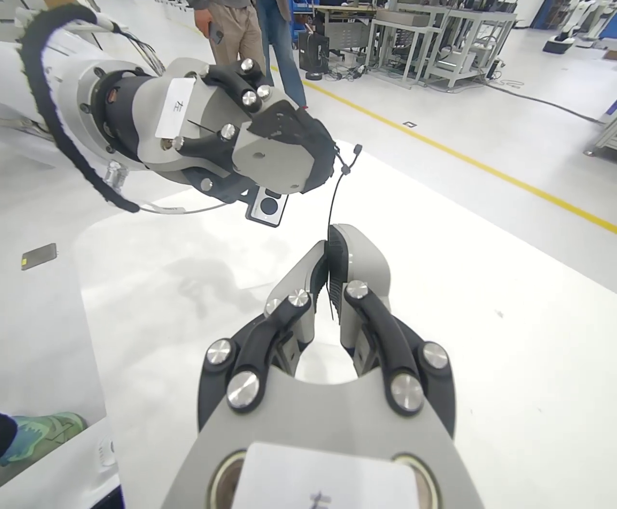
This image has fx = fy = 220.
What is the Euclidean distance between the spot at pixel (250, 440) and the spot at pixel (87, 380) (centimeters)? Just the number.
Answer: 113.2
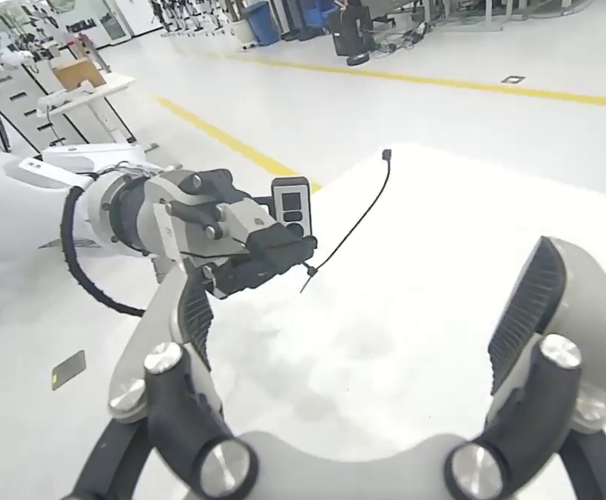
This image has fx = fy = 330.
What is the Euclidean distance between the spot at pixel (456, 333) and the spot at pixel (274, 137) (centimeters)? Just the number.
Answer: 244.8
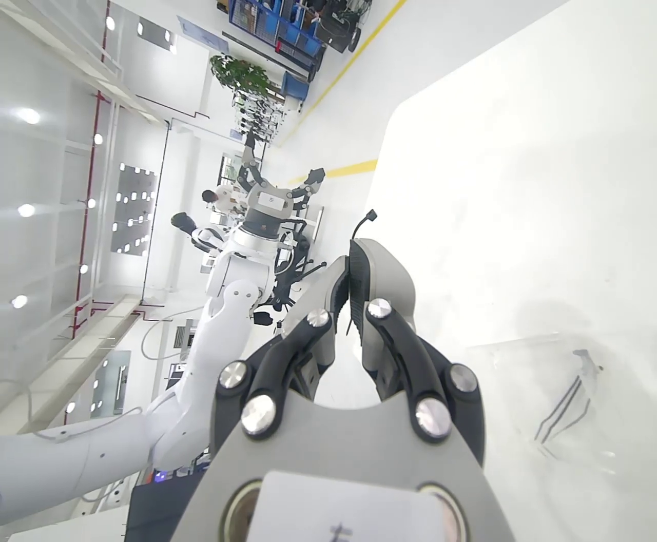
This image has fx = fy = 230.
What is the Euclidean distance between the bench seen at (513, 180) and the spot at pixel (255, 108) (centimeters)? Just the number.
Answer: 652.8
